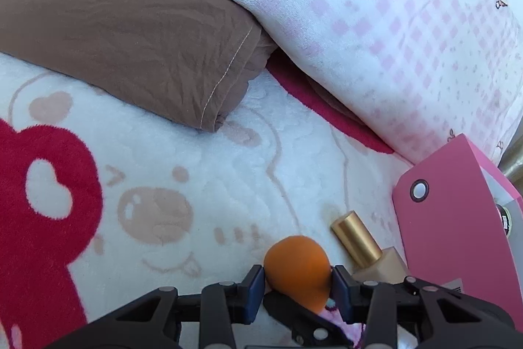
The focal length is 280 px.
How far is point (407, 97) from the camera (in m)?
0.26
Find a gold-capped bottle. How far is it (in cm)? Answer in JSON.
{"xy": [355, 242], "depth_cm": 21.5}
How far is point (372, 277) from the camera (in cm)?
20.7
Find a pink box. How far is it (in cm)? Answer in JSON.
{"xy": [463, 231], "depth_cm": 21.7}
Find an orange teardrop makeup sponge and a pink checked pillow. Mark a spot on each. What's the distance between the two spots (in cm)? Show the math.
Orange teardrop makeup sponge: at (298, 267), depth ≈ 13.9 cm
Pink checked pillow: at (404, 61), depth ≈ 22.9 cm
Offset across the image ≈ 20.4 cm
Depth offset = 22.9 − 13.9 = 9.0 cm
Total distance = √(offset across the image² + depth offset²) = √(20.4² + 9.0²) = 22.3 cm
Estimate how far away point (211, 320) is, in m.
0.07
